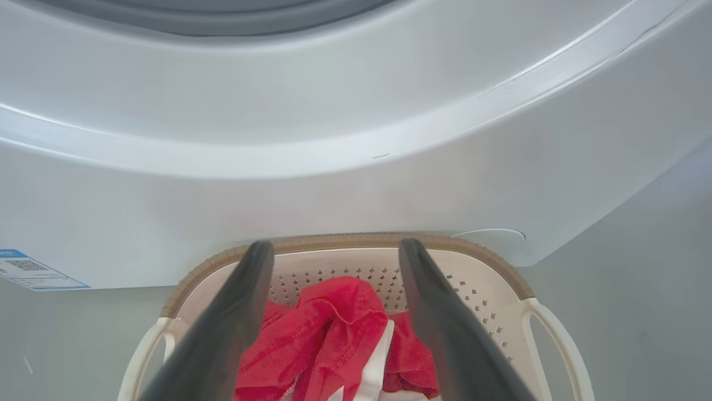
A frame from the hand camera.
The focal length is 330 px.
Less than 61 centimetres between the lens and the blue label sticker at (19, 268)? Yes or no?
yes

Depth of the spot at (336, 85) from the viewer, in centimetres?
It's about 18.8 centimetres away.

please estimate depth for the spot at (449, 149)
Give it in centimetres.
21.8 centimetres.

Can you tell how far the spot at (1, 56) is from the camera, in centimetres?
14.2 centimetres from the camera.

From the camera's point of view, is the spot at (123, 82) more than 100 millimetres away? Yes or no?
yes

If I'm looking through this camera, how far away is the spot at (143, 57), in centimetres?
Depth: 15.7 centimetres.

